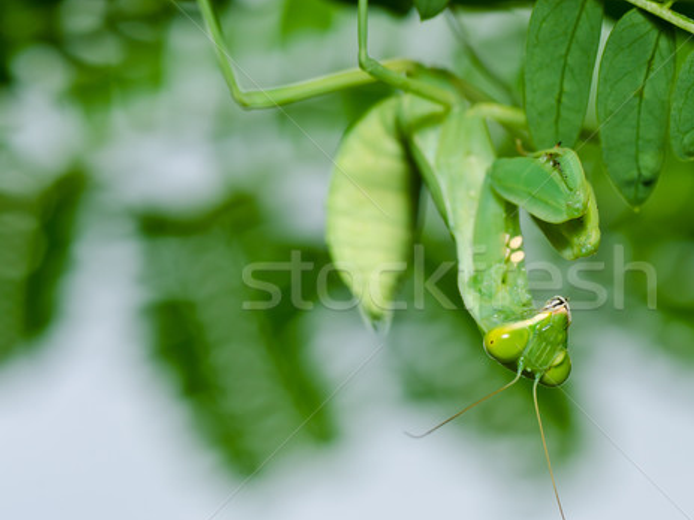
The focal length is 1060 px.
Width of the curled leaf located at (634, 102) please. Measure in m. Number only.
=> 0.007
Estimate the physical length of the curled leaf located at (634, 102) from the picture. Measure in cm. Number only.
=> 1.8
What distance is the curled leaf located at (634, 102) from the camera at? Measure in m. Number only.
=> 0.096
